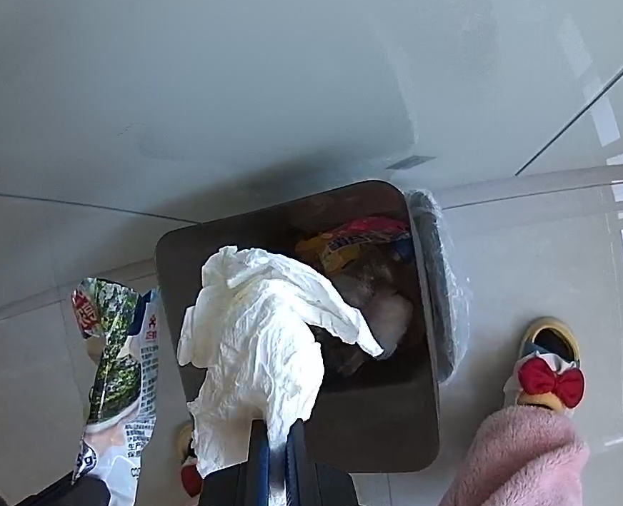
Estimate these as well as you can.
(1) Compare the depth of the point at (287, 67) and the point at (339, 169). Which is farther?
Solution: The point at (339, 169)
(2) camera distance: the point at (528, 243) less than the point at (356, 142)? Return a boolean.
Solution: False
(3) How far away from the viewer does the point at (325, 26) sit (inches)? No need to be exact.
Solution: 6 in
